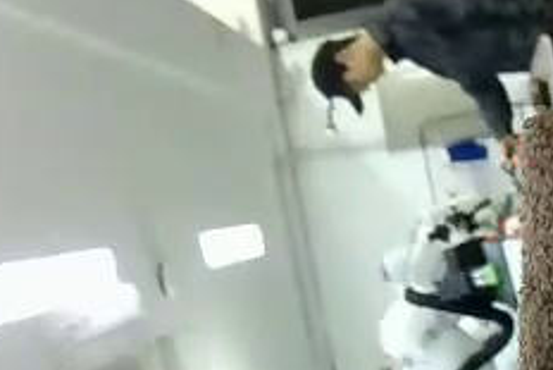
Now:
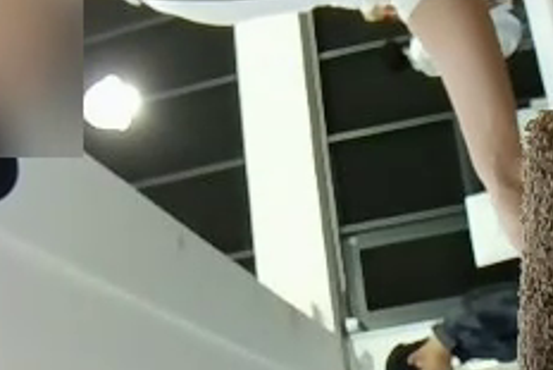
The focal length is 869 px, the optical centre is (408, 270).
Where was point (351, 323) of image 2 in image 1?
[279, 34]
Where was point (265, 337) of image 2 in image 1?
[190, 54]
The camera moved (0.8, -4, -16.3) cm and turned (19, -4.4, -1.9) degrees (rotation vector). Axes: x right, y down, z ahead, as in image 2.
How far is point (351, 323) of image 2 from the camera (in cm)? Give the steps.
Match in image 1: (279, 34)
Lens distortion: too large to triangulate
Depth by eye ≈ 560.9 cm
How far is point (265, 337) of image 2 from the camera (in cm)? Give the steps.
Match in image 1: (190, 54)
Lens distortion: too large to triangulate
Depth by eye ≈ 469.5 cm
